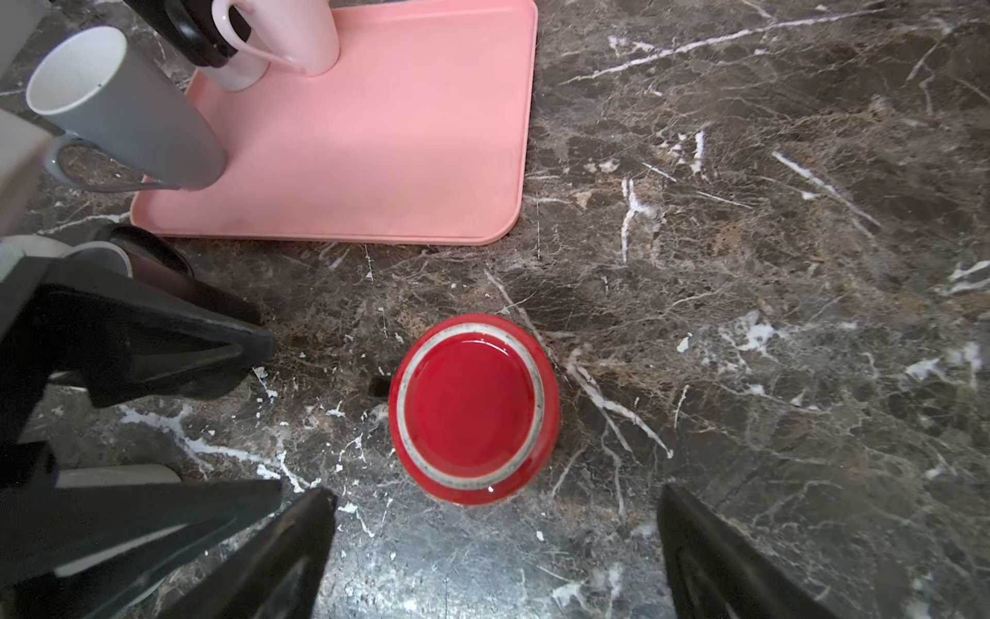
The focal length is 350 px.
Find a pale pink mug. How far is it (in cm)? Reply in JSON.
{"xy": [294, 24], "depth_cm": 31.8}
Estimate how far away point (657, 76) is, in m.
0.310
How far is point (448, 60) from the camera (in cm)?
34.9
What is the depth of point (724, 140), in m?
0.280
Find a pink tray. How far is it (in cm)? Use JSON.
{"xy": [379, 151], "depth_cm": 32.5}
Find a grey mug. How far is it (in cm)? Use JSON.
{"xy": [118, 108], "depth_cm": 25.7}
